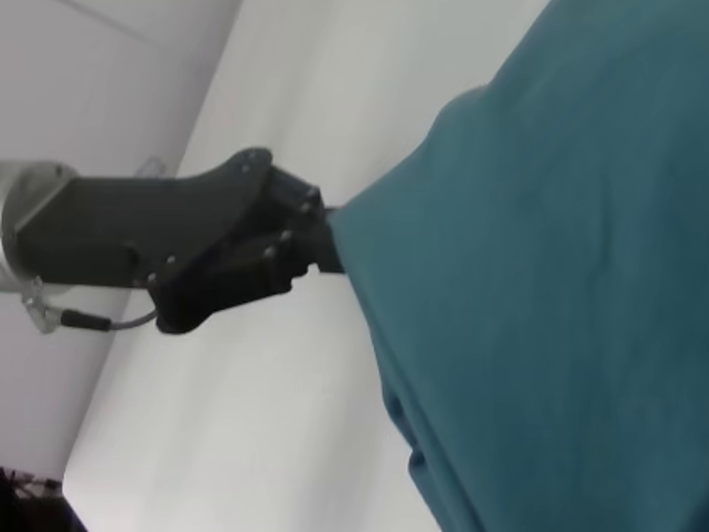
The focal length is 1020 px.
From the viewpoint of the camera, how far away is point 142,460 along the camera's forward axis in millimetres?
695

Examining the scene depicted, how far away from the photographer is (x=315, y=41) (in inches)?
27.26

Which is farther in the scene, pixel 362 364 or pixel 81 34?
pixel 81 34

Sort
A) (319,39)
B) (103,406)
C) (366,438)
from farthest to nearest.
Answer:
(103,406) → (319,39) → (366,438)

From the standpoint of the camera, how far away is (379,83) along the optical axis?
0.57 metres

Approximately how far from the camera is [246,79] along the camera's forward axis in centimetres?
81.1

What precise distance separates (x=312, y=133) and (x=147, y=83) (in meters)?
0.36

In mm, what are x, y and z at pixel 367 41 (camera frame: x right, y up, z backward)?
(8, 133, -606)

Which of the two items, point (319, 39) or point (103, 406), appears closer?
point (319, 39)

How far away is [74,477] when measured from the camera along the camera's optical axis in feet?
2.74

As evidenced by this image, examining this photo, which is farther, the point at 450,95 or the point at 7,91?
the point at 7,91

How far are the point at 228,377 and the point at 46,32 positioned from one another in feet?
1.44

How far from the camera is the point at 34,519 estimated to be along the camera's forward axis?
5.935ft

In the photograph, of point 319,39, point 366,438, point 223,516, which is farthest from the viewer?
point 319,39

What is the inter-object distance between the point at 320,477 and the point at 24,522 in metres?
1.49

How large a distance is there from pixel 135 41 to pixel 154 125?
7.6 centimetres

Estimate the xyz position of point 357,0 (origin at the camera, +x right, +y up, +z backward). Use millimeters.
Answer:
(2, 167, -647)

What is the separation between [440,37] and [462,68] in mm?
41

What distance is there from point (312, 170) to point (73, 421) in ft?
1.36

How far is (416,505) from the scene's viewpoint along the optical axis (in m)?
0.39

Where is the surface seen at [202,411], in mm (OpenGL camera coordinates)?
(-92, -89, -627)

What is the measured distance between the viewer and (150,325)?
81.5 centimetres

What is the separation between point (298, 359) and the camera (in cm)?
53.2
